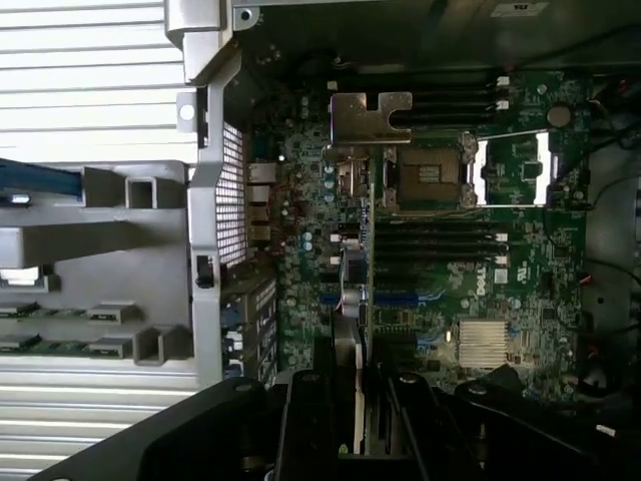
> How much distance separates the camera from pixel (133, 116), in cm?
40.2 centimetres.
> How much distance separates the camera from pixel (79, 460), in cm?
7.2 centimetres.
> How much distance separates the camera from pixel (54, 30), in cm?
39.9 centimetres.
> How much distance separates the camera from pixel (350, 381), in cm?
13.4 centimetres.
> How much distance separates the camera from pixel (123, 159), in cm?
40.6 centimetres.
